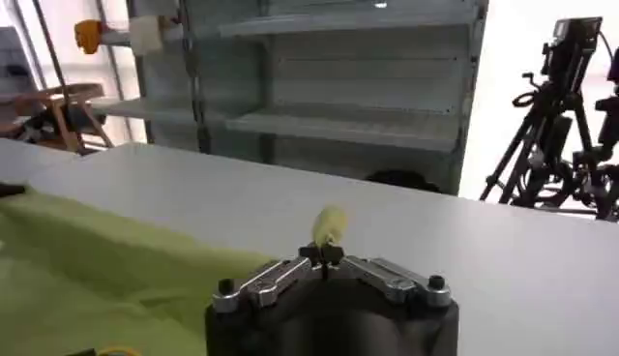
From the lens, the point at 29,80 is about 9.7 feet away.
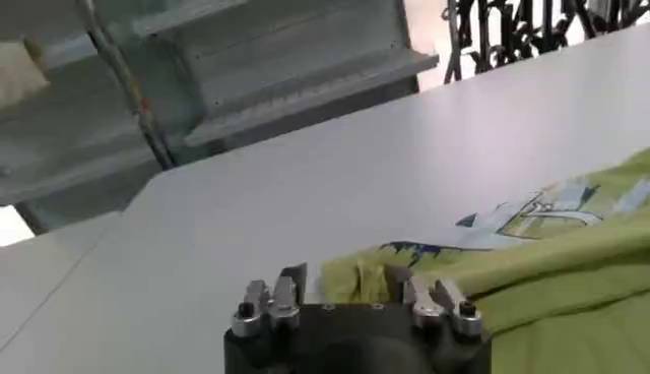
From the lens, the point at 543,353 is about 0.6 feet away.
